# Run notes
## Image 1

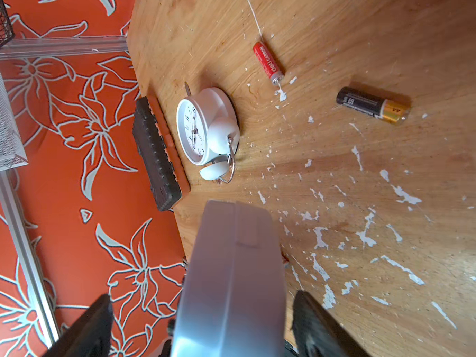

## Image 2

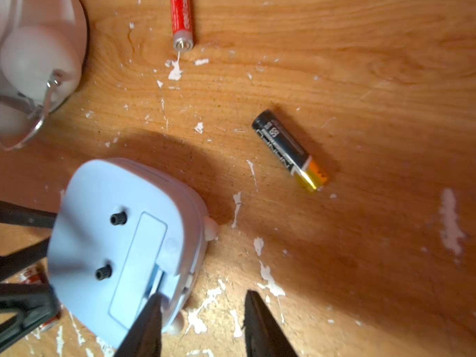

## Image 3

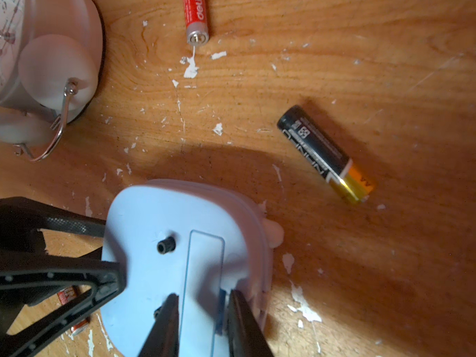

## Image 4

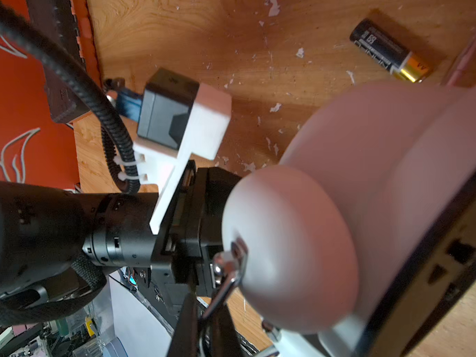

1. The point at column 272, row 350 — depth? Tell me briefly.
13.2 cm from the camera.
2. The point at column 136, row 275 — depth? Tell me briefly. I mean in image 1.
About 72.9 cm.
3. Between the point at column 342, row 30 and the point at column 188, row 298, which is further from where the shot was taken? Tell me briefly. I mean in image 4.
Farther: the point at column 342, row 30
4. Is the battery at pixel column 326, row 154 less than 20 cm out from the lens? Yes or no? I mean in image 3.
Yes.
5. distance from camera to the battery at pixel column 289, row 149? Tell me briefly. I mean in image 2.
Close to 12.9 cm.
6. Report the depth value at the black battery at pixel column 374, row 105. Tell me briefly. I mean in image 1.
About 18.7 cm.
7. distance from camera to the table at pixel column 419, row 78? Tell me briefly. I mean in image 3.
11.0 cm or so.
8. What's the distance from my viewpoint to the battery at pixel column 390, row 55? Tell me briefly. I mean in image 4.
15.4 cm or so.
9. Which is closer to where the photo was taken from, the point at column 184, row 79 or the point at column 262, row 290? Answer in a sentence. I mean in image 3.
Pretty sure it's the point at column 262, row 290.
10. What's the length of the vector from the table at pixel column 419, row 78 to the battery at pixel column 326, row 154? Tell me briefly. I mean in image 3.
Best guess: 4.8 cm.
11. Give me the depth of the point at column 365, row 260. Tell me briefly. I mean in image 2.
Estimated at 13.2 cm.
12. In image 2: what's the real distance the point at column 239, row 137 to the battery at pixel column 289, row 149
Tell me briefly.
Around 3.5 cm, point to point.
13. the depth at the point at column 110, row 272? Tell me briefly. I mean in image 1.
Approximately 68.7 cm.
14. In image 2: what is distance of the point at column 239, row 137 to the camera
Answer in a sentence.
I'd estimate 14.9 cm.
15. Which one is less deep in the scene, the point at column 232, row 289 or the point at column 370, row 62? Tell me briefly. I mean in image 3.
Going with the point at column 232, row 289.
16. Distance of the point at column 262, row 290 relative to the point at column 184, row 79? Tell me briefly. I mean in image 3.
Just about 12.6 cm.
